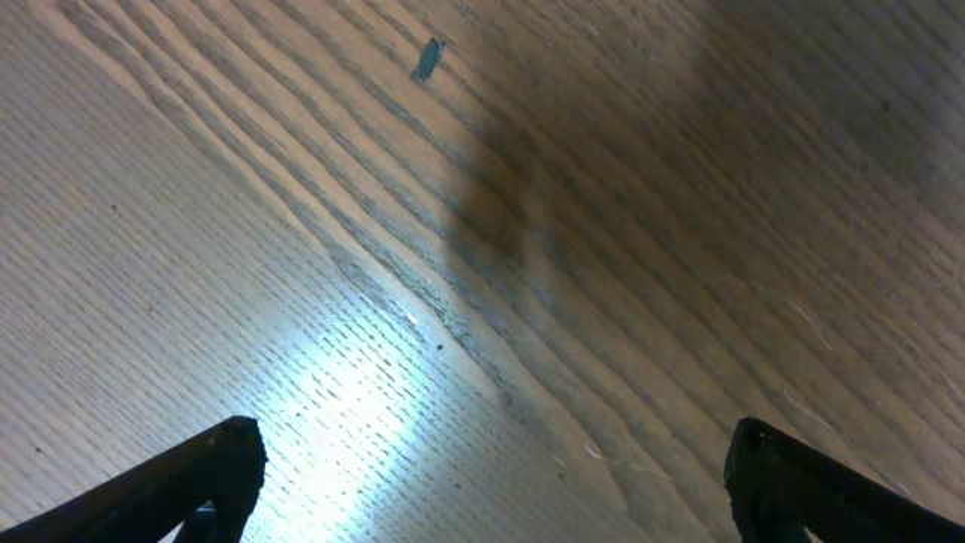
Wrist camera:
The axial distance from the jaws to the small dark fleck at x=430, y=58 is 10.8 centimeters.
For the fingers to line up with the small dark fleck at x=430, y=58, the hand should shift 1.8 centimeters left.
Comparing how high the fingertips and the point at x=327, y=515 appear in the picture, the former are higher.
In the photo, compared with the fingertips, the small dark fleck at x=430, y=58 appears higher.
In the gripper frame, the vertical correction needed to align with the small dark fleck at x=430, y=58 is 6.5 centimeters up.
